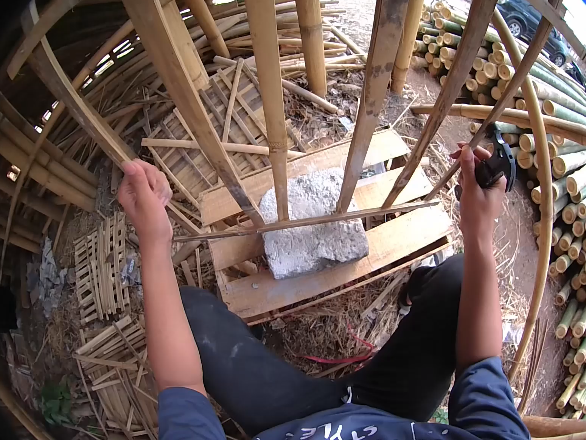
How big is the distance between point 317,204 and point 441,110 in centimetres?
30.8

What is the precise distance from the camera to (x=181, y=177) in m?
0.887

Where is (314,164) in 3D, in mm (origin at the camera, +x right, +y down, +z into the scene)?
(56, -144, 594)

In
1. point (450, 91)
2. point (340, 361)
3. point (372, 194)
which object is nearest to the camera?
point (450, 91)

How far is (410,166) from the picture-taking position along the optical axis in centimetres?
26.6

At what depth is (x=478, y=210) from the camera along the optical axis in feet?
0.744

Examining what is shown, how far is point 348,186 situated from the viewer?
0.323 meters

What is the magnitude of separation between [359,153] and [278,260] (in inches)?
10.14

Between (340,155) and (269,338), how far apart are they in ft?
2.188

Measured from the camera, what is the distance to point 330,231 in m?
0.432

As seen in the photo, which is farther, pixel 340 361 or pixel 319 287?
pixel 340 361

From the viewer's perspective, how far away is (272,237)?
0.443 m

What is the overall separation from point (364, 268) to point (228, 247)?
32.2 cm

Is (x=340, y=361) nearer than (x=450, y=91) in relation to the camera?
No

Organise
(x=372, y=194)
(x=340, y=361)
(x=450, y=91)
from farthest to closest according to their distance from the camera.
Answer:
(x=340, y=361) > (x=372, y=194) > (x=450, y=91)

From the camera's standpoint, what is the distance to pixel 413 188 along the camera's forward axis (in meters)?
0.565

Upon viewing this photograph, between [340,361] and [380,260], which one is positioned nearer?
[380,260]

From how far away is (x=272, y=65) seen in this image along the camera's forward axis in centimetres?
13.6

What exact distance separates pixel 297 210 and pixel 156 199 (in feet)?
0.901

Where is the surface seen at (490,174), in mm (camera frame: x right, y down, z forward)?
(233, -57, 198)

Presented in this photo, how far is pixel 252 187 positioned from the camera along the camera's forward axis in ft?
1.965

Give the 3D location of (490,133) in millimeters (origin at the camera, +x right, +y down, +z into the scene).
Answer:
(217, -99, 174)

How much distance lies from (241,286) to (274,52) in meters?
0.479
